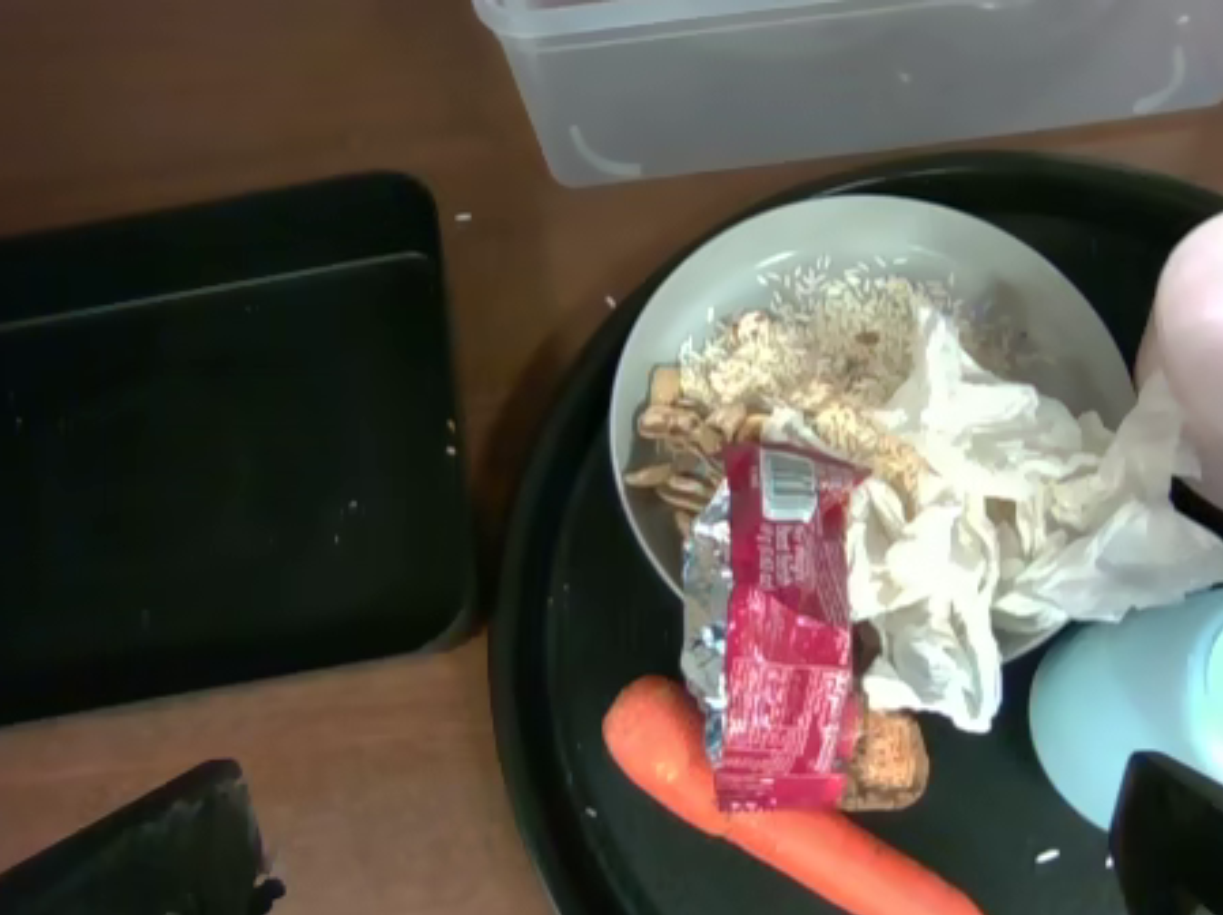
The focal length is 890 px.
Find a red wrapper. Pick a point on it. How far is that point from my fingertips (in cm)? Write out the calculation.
Where the fingertips would meet: at (684, 806), depth ≈ 9.5 cm
Red wrapper: at (777, 624), depth ≈ 24.5 cm
Ahead = object depth - fingertip depth = 24.5 - 9.5 = 15.0 cm
Right of the fingertips ≈ 2.4 cm
Down from the fingertips ≈ 0.3 cm
Straight-line distance = sqrt(ahead^2 + right^2 + down^2) = sqrt(15.0^2 + 2.4^2 + 0.3^2) = 15.2 cm
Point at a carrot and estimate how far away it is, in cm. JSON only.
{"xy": [799, 840], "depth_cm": 26.4}
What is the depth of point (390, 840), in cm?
29.1
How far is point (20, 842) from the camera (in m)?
0.294
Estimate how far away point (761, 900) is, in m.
0.280
